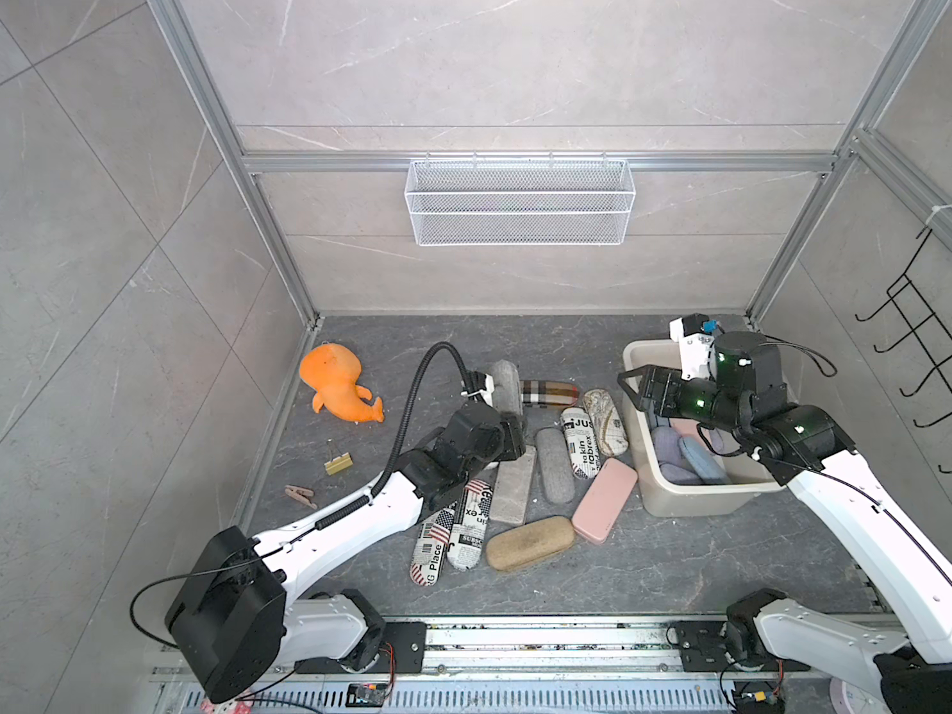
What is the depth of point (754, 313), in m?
1.255
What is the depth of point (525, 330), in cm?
119.8
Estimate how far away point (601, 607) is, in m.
0.793
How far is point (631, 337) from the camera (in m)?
1.185
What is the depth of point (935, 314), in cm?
72.5
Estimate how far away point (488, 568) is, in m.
0.820
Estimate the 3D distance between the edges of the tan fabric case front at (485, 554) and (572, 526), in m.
0.164
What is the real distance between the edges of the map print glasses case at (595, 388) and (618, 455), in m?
0.158
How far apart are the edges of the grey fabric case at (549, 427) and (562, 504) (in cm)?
15.8
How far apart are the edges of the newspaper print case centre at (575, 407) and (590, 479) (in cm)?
15.4
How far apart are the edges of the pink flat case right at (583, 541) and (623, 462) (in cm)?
17.4
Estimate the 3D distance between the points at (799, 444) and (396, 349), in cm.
89.8
